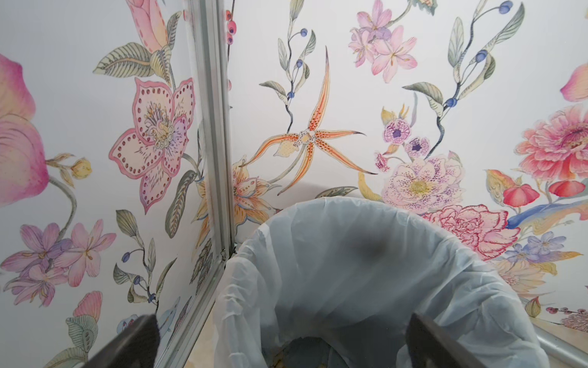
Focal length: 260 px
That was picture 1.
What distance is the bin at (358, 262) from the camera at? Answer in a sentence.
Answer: The bin at (358, 262) lies at roughly 32.2 centimeters from the camera.
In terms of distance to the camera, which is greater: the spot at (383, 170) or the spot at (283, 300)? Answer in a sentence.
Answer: Of the spot at (383, 170) and the spot at (283, 300), the more remote from the camera is the spot at (383, 170).
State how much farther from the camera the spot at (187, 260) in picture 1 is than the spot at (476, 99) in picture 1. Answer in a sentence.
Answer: The difference in camera distance, the spot at (187, 260) in picture 1 minus the spot at (476, 99) in picture 1, is 12.0 centimeters.
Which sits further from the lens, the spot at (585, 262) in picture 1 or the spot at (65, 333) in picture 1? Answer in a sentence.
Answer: Of the spot at (65, 333) in picture 1 and the spot at (585, 262) in picture 1, the camera is farther from the spot at (585, 262) in picture 1.
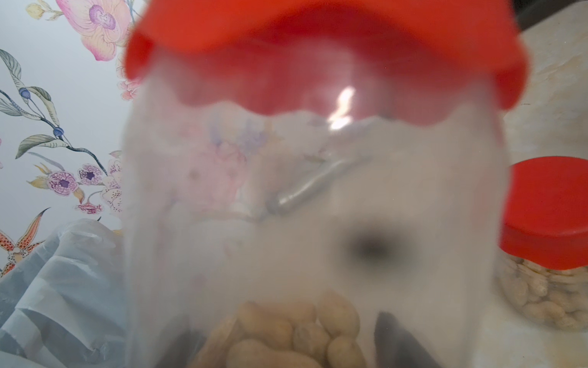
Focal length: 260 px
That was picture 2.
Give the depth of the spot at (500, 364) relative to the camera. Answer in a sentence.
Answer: Along the camera's viewing axis, the spot at (500, 364) is 22.9 centimeters out.
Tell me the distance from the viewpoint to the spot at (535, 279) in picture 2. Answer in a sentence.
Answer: The spot at (535, 279) in picture 2 lies at roughly 22.9 centimeters from the camera.
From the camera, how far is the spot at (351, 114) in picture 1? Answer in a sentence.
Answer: The distance between the lens and the spot at (351, 114) in picture 1 is 40.1 centimeters.
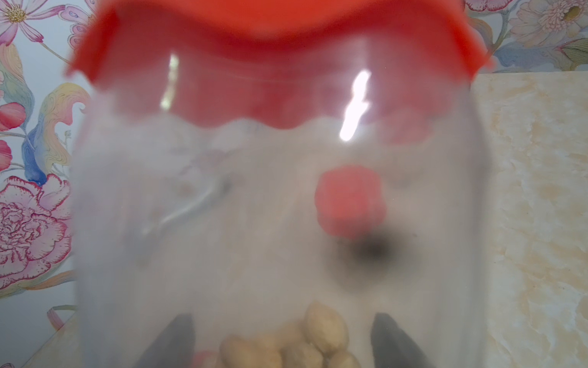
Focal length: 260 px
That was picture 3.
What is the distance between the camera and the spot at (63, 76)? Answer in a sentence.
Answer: The z-distance from the camera to the spot at (63, 76) is 35.7 centimeters.
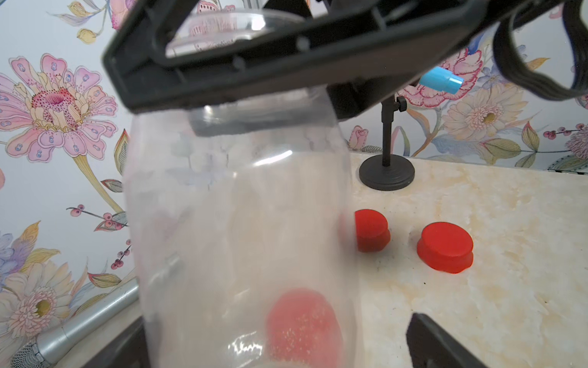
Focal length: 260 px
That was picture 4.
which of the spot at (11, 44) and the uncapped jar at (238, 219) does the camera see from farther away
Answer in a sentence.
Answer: Measured from the camera, the farther of the spot at (11, 44) and the uncapped jar at (238, 219) is the spot at (11, 44).
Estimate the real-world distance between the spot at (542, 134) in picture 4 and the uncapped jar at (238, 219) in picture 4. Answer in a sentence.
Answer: The spot at (542, 134) in picture 4 and the uncapped jar at (238, 219) in picture 4 are 69.8 centimeters apart.
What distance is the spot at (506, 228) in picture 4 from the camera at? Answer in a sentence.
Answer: From where the picture was taken, the spot at (506, 228) in picture 4 is about 42.3 centimeters away.
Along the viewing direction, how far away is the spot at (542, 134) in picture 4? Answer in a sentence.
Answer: In camera coordinates, the spot at (542, 134) in picture 4 has a depth of 53.9 centimeters.
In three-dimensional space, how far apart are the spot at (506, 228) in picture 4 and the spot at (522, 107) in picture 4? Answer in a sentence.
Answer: The direct distance between the spot at (506, 228) in picture 4 and the spot at (522, 107) in picture 4 works out to 26.4 centimeters.
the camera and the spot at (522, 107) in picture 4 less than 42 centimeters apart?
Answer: No.
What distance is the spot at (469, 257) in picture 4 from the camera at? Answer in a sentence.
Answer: The spot at (469, 257) in picture 4 has a depth from the camera of 37.8 centimeters.
